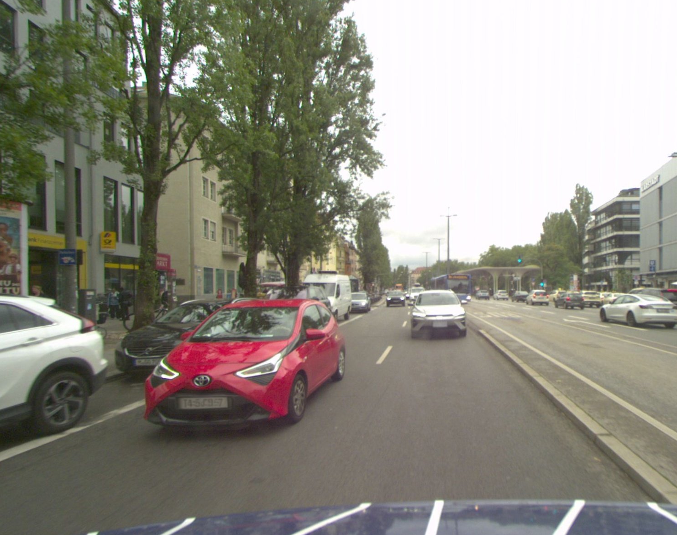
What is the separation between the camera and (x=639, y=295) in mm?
14738

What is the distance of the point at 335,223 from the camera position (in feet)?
104

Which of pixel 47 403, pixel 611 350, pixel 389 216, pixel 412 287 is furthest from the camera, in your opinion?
pixel 412 287

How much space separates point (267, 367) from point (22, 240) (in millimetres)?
11467

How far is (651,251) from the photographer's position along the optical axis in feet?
191

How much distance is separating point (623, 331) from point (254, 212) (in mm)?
19588

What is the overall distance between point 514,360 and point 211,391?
233 inches

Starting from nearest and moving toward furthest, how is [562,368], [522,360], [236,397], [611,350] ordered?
[236,397] → [562,368] → [522,360] → [611,350]

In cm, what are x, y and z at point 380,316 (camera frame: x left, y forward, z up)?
(-284, 2567, -305)

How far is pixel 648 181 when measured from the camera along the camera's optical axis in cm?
5942

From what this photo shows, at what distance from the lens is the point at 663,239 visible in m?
55.3

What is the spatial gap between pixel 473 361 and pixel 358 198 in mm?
22238

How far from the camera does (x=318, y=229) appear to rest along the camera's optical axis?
29.9 meters

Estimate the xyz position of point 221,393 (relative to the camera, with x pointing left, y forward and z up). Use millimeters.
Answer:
(1124, 4649, -1309)

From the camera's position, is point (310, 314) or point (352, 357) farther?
point (352, 357)

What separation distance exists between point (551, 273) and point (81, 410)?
67.9 metres

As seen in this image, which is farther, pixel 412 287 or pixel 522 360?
pixel 412 287

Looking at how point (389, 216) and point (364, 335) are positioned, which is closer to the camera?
point (364, 335)

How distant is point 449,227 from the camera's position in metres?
70.5

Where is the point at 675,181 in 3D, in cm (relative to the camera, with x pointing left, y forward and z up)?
(-4758, 4988, 1254)

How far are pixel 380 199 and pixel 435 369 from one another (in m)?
22.2

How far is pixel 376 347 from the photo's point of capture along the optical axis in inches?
480

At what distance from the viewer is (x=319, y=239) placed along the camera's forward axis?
96.2ft
